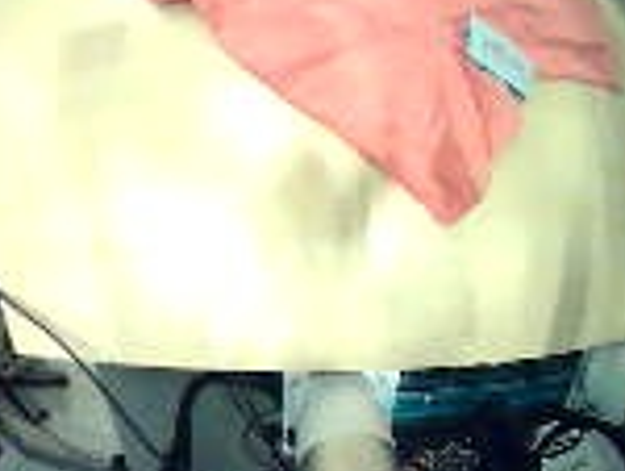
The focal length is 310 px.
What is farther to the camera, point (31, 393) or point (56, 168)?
point (31, 393)

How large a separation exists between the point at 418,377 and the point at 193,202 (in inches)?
13.00

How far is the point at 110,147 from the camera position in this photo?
256mm

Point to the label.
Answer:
(497,56)

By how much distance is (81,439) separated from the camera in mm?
1074

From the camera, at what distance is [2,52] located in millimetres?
219

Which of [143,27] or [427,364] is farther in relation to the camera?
[427,364]

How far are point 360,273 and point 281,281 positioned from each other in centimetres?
7.2

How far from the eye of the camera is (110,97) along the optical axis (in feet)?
0.82

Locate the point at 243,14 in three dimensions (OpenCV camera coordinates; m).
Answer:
(-0.038, -0.181, 0.231)

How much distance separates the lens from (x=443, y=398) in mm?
383

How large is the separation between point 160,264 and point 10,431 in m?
2.05

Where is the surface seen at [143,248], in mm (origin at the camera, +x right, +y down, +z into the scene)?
(-160, 8, 273)

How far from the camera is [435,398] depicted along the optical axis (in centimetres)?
38.2

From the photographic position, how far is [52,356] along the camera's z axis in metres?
0.28

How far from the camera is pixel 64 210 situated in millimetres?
256

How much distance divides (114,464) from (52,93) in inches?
67.23

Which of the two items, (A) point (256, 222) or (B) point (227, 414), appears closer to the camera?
(A) point (256, 222)
